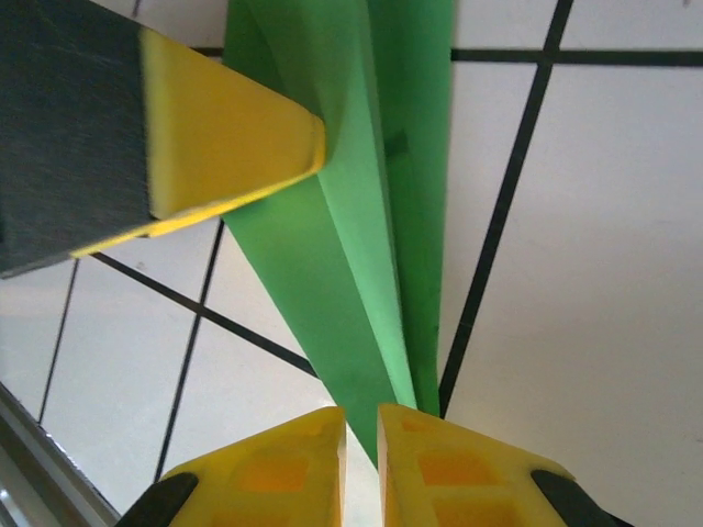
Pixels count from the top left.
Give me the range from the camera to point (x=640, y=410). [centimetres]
9.1 cm
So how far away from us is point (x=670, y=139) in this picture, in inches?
3.6 in
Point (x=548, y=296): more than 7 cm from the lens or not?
yes
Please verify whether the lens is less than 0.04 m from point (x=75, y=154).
no
